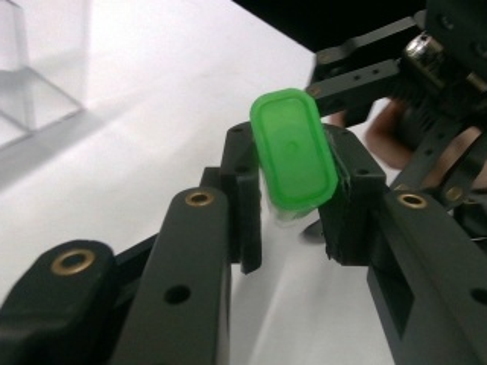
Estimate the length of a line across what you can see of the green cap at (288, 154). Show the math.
Physical span ≈ 1.9 cm
Edges: (259, 162), (328, 143)
Span in the image = √((328 − 259)² + (162 − 143)²) = 72 px
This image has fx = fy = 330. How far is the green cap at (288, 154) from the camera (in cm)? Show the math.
Depth = focal length × physical span ÷ span in the image = 330 × 1.9 ÷ 72 = 8.7 cm
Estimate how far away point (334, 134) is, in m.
0.107
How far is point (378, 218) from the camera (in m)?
0.082
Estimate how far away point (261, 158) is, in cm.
8.8
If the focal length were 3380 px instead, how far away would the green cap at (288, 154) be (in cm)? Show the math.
Depth = focal length × physical span ÷ span in the image = 3380 × 1.9 ÷ 72 = 89.2 cm
